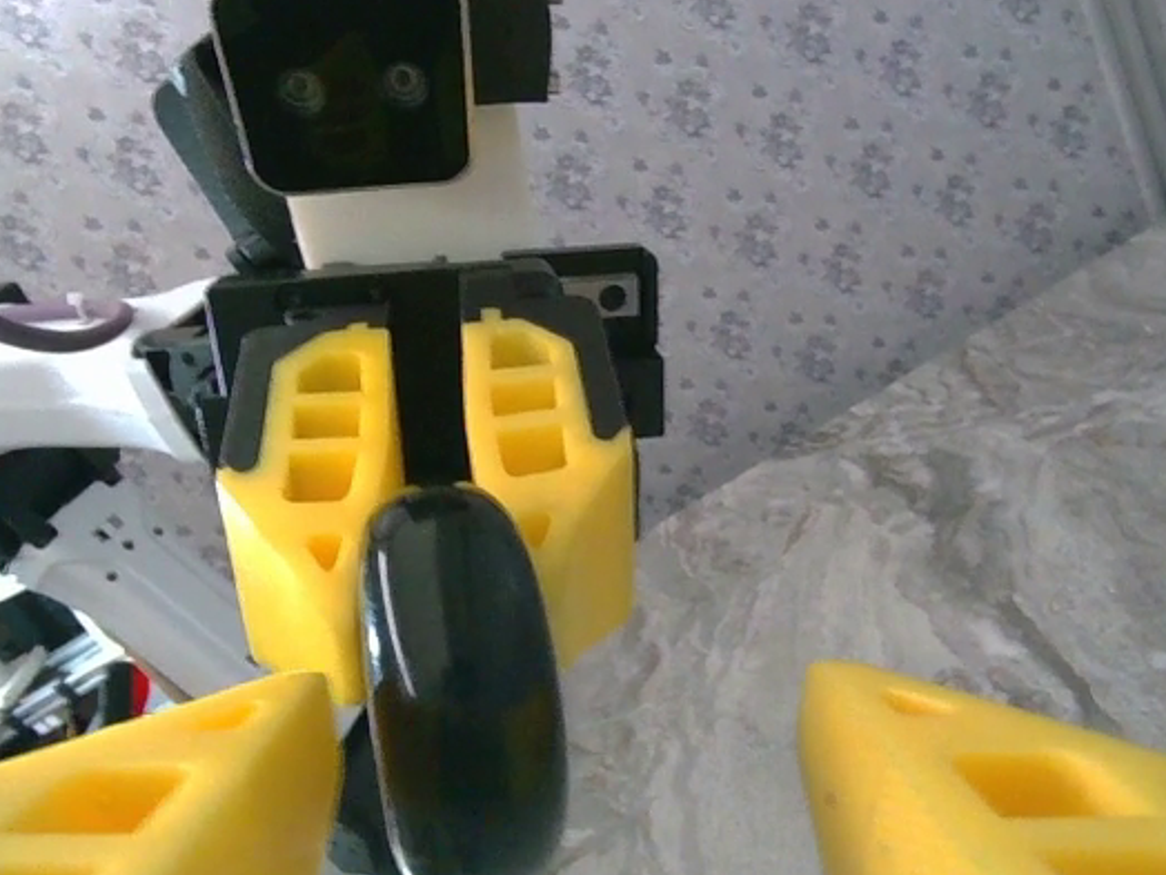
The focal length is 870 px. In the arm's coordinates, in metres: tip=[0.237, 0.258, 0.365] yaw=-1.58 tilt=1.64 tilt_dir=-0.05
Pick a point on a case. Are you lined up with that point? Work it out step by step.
Case: pixel (463, 702)
Where the gripper would land if lowered straight down: (569, 708)
Gap right in the image ≈ -0.006 m
Gap up in the image ≈ -0.005 m
Image right, in the arm's axes = (cos(yaw), sin(yaw)) = (cos(-1.58), sin(-1.58)) = (-0.009, -1.000)
Image up, in the arm's axes = (-sin(yaw), cos(yaw)) = (1.000, -0.009)
Move = gap right · image right + gap up · image up = -0.006 · (-0.009, -1.000) + (-0.005) · (1.000, -0.009) = (-0.005, 0.006) m
Target = tip + move = (0.237, 0.258) + (-0.005, 0.006) = (0.232, 0.264) m
Length of the move = √((-0.005)² + 0.006²) = 0.008 m
Lined up (within 0.02 m)? 0.008 < 0.02, so yes
